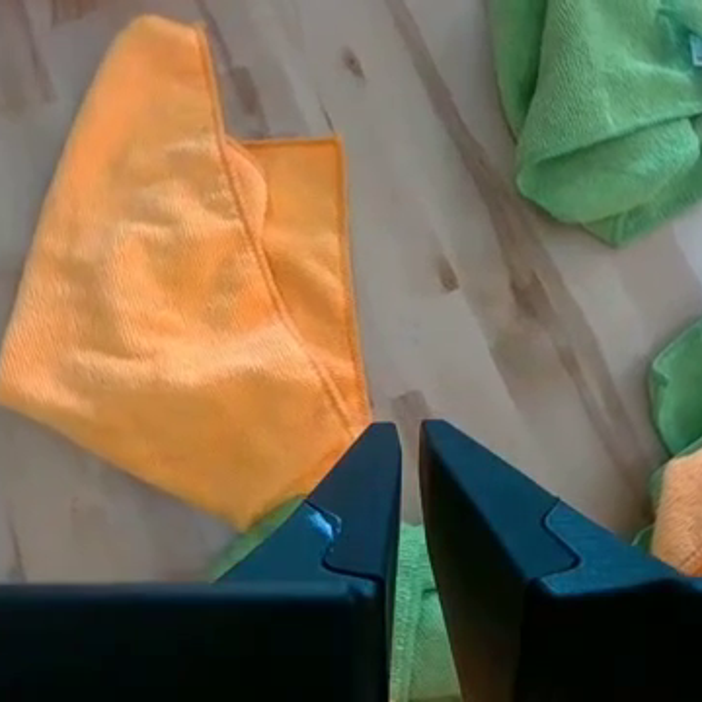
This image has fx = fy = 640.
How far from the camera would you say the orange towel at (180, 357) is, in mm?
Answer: 311 mm
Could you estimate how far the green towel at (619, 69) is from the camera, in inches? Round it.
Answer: 13 in
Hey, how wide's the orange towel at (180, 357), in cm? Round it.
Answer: 19 cm
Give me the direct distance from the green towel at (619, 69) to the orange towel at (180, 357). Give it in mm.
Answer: 278 mm
